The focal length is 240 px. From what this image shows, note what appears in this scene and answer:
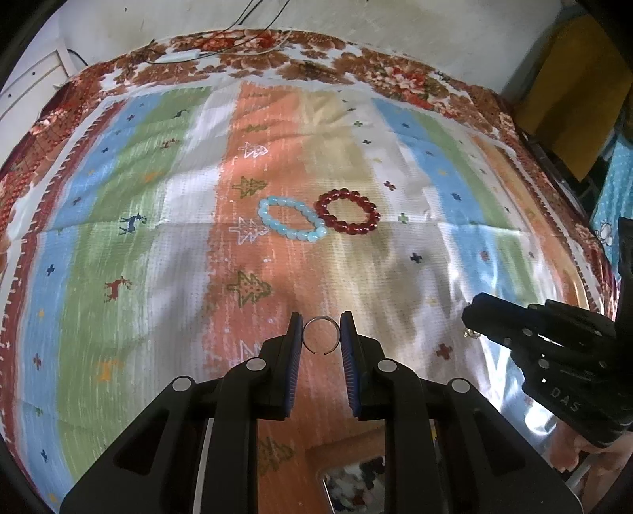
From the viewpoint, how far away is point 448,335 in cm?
23.2

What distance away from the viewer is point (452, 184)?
14.78 inches

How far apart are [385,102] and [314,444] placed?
67.2 cm

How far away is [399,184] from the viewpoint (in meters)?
0.331

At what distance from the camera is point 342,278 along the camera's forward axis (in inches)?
9.49

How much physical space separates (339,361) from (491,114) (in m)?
1.104

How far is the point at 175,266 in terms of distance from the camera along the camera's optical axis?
20.4 centimetres

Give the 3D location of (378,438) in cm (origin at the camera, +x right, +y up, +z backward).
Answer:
(4.9, -15.2, -16.4)

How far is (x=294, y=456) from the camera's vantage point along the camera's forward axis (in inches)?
5.82

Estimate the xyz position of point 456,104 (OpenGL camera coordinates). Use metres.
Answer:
(0.501, 0.577, -0.657)

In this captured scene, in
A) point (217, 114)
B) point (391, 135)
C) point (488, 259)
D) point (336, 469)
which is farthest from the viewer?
point (391, 135)

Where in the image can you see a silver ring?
(321, 334)

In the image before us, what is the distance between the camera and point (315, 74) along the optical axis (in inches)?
19.75

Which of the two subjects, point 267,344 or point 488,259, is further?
point 488,259

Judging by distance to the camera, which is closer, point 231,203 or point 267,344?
point 267,344

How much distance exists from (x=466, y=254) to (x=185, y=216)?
361 mm

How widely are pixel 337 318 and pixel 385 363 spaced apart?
142 millimetres

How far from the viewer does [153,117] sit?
0.312m
